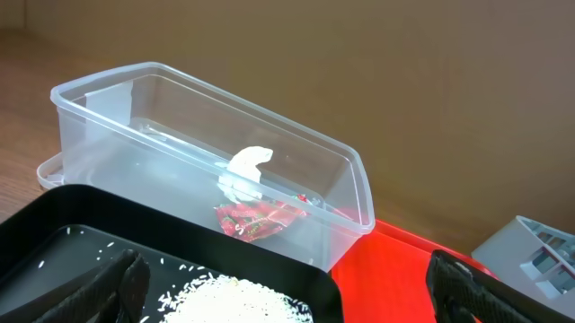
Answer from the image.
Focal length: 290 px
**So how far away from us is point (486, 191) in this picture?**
about 0.643 metres

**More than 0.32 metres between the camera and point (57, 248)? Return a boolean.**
false

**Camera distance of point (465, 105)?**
about 0.561 metres

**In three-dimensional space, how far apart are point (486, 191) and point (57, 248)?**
about 0.750 metres

